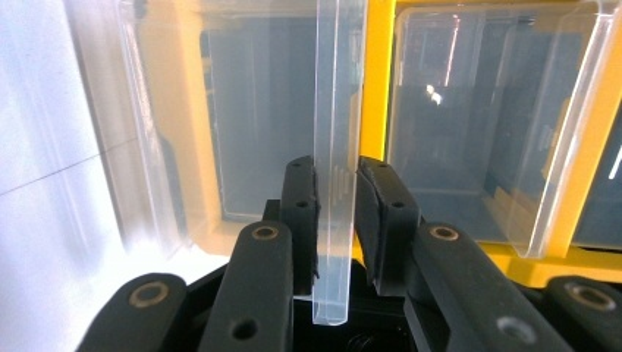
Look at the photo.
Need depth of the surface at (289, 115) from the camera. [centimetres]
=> 16.7 centimetres
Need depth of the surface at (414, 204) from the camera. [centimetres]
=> 7.9 centimetres
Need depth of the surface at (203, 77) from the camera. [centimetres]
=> 16.1 centimetres
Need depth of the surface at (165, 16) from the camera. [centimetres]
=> 14.7 centimetres
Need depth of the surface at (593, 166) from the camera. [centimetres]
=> 14.1 centimetres
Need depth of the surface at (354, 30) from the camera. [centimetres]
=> 7.7 centimetres
